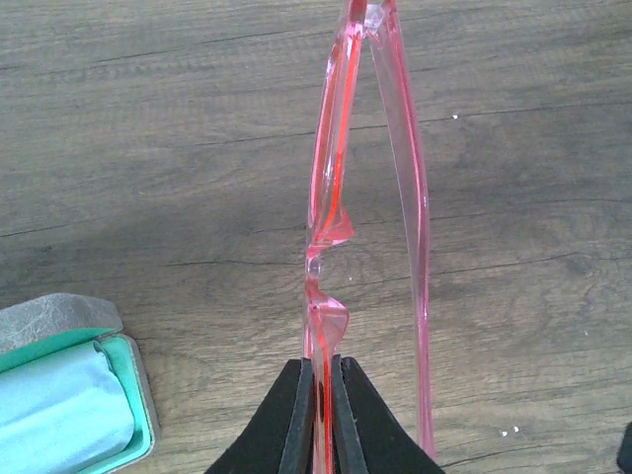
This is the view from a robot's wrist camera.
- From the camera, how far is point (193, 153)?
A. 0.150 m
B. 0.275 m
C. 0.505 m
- B
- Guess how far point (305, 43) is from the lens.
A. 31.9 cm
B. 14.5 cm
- A
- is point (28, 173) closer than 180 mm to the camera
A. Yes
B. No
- B
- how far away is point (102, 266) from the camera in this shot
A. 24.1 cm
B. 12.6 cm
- A
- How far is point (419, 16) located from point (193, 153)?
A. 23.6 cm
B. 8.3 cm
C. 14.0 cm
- A
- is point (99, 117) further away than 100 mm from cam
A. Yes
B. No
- A
